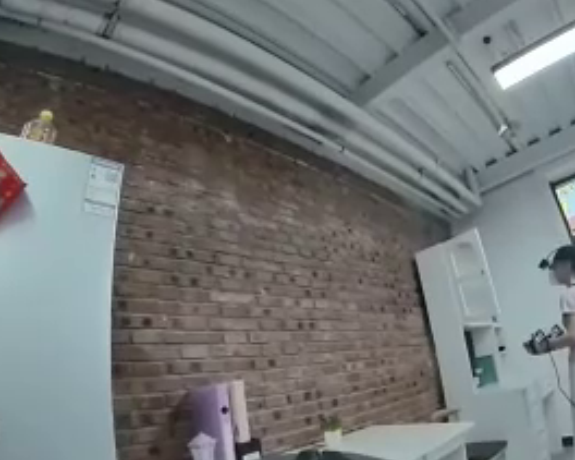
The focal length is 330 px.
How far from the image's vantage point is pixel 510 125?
212.7 cm

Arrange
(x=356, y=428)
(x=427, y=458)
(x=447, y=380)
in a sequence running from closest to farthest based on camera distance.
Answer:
1. (x=427, y=458)
2. (x=356, y=428)
3. (x=447, y=380)

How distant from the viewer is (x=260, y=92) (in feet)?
5.85

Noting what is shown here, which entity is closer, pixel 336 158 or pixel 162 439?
pixel 162 439

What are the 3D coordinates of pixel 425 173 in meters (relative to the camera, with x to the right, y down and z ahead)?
(1.184, -0.518, 2.740)

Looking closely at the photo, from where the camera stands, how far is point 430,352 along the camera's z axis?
2.26 m

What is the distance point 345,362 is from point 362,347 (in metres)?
0.19

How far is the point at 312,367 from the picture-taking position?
1543mm

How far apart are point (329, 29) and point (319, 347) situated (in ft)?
6.10

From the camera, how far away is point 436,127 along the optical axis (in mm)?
2709

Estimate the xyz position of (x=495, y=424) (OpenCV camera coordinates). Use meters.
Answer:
(1.394, 1.260, 1.699)

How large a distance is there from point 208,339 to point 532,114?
3.17 m

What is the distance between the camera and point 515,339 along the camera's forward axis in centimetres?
263.2

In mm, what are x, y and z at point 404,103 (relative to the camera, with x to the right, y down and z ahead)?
(883, -1006, 2463)

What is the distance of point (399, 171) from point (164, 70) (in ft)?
5.97

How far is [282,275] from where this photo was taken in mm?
1685

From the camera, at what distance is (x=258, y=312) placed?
1.49 meters

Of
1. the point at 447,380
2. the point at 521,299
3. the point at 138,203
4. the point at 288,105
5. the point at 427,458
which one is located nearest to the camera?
the point at 427,458

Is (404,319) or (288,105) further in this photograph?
(404,319)

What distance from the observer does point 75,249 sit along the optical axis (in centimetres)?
56.8

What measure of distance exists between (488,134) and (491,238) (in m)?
1.07

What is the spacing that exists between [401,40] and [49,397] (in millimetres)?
2416

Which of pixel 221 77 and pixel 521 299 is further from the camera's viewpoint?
pixel 521 299
